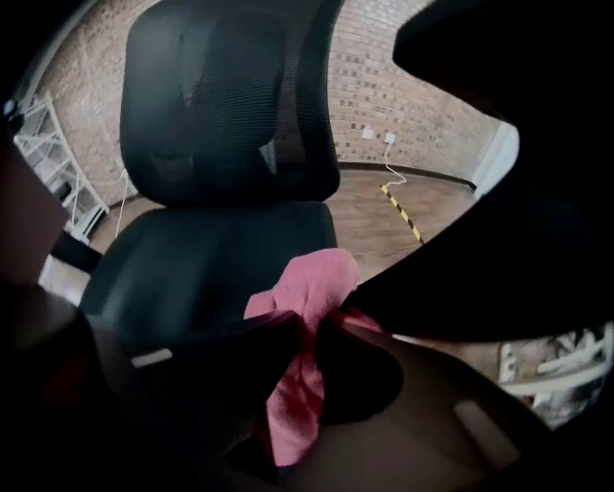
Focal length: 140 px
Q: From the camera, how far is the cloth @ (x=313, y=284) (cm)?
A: Maybe 10.1 centimeters.
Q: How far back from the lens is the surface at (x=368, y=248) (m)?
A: I'd estimate 0.782 meters.
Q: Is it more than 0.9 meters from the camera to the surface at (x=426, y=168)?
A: Yes
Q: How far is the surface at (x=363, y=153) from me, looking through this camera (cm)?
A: 121.0 centimeters from the camera.
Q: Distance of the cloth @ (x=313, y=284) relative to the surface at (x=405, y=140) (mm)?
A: Just about 1702 millimeters.
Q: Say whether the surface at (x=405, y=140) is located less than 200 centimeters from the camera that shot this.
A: Yes
